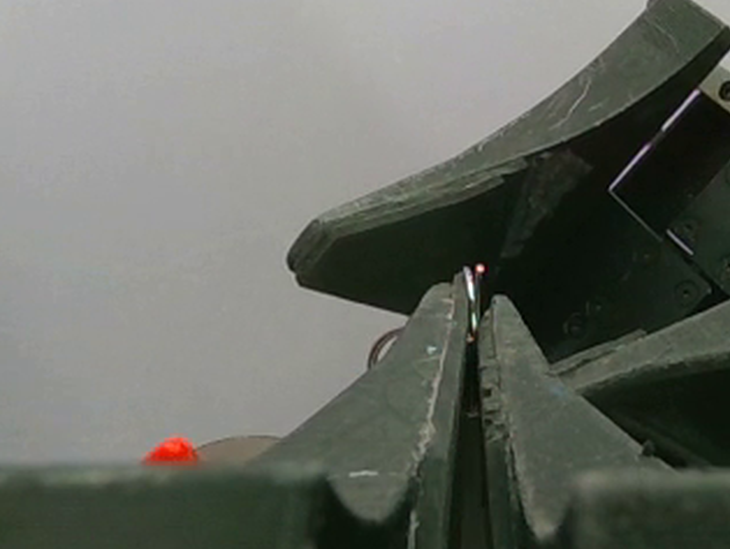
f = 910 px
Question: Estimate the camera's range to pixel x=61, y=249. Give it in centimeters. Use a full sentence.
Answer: The distance from the camera to pixel x=61, y=249 is 71.3 cm.

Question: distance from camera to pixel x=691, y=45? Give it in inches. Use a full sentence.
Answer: Pixel x=691, y=45 appears at a camera distance of 8.0 in.

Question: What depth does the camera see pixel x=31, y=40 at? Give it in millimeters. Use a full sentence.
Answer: Measured from the camera, pixel x=31, y=40 is 673 mm away.

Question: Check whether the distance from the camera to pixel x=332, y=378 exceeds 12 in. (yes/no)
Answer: yes

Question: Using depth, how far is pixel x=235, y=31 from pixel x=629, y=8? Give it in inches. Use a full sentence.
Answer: Pixel x=629, y=8 lies at a distance from pixel x=235, y=31 of about 11.7 in.

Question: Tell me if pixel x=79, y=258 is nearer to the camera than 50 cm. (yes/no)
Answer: no

